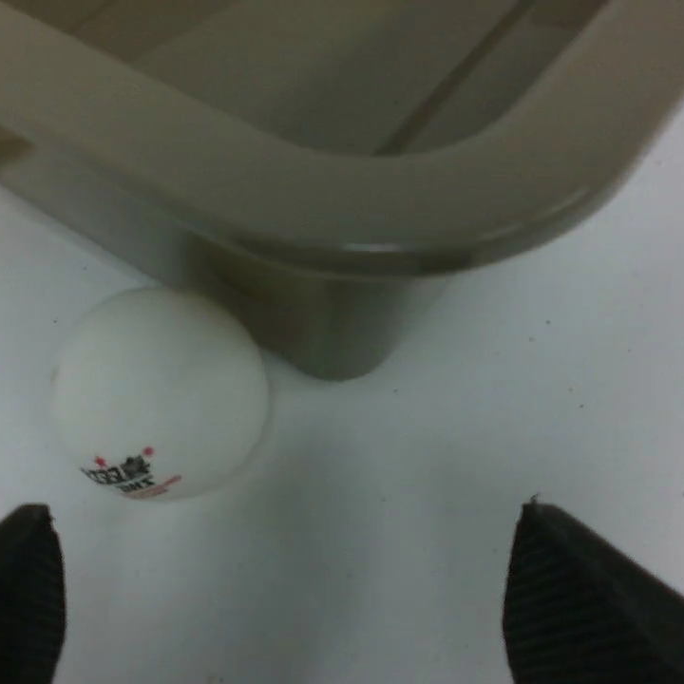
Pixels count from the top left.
Before I do anything, I need to know how wide the logo ball is. Measure in cm.

4.0 cm

Looking at this photo, what's the depth of the logo ball in cm?

14.8 cm

If you measured straight from the bin located at (263,199) to the logo ball located at (159,390) with a ruler, what would you get in cm?

5.9 cm

Depth reading at the bin in cm?

9.7 cm

